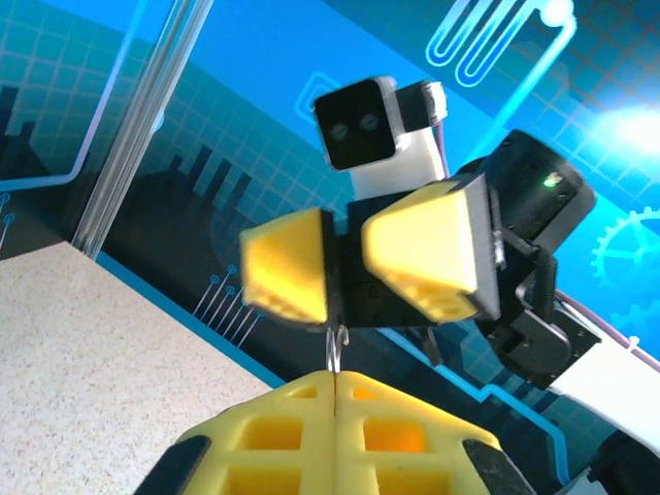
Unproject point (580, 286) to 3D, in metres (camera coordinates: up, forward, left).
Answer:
(-0.063, 0.641, -0.403)

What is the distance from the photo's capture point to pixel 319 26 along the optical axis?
0.616 metres

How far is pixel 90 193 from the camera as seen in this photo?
0.731 m

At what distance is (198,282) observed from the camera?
0.785 meters

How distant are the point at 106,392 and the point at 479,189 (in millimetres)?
594

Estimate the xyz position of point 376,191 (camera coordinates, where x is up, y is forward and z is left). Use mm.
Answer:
(30, 219, -26)

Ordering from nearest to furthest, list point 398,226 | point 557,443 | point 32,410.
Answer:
1. point 398,226
2. point 32,410
3. point 557,443

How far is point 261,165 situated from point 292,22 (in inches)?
9.07

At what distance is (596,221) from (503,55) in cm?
28.8

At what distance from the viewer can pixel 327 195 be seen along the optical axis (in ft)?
2.259

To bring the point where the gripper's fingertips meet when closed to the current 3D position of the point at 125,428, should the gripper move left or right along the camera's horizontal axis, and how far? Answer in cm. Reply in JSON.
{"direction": "left", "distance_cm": 27.4}

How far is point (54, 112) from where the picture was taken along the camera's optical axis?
0.555m

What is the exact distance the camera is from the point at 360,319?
0.208 metres

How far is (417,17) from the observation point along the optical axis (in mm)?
585

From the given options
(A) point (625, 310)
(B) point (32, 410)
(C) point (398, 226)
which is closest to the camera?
(C) point (398, 226)

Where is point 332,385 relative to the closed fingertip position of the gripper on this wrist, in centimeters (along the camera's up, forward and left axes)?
(0.6, -1.1, 0.1)

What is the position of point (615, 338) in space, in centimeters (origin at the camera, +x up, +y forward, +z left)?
(-6.8, 29.5, -21.2)

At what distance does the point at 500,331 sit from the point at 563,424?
60.8 cm

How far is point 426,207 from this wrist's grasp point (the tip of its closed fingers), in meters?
0.065

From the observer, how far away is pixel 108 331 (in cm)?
64.4

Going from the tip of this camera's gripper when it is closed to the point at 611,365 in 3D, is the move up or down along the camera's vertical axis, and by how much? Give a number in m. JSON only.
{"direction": "down", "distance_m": 0.050}

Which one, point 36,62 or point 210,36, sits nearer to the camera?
point 36,62

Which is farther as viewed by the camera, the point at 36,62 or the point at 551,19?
the point at 551,19

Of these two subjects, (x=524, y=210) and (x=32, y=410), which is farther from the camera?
(x=32, y=410)

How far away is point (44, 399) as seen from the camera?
1.649ft

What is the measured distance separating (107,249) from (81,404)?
1.209 ft

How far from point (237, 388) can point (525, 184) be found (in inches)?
24.03
